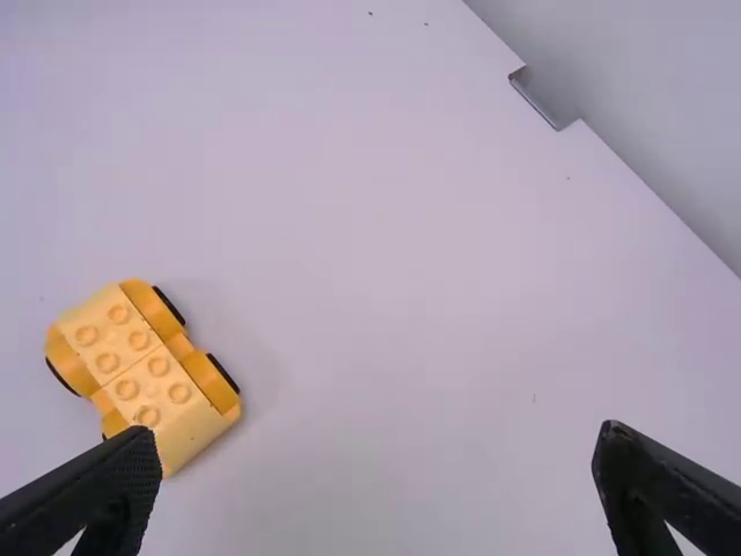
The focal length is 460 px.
The side offset from the fingertips to the black wheel seen at column 50, row 365 works out to 6 inches to the left.
